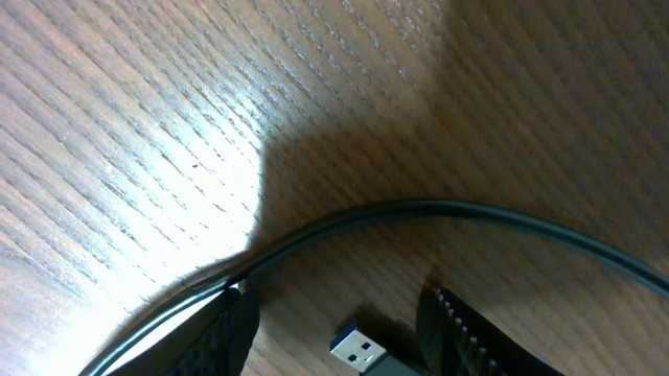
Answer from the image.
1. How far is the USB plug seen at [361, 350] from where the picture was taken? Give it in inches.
3.9
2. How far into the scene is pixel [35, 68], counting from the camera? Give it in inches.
3.2
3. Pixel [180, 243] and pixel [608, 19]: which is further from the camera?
pixel [180, 243]
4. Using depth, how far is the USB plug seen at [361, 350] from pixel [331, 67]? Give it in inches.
3.1
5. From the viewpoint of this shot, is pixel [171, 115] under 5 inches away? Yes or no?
Yes
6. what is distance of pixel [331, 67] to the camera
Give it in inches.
3.0
